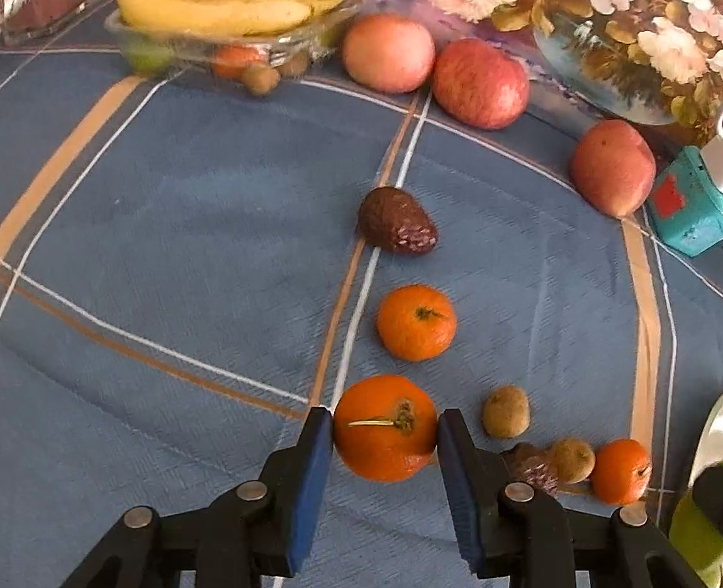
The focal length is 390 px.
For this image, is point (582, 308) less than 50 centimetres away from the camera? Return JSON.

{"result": true}

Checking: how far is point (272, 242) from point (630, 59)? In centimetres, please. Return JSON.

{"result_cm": 33.7}

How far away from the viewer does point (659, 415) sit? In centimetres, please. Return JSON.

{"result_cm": 19.8}

